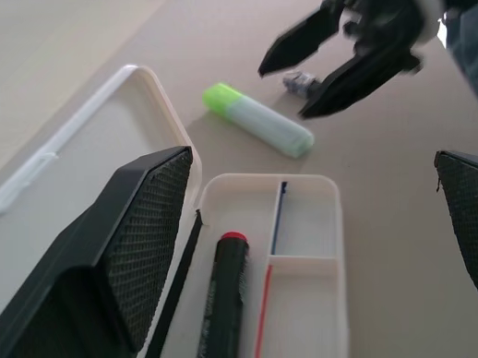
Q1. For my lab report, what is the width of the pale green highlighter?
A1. Around 1.0 in

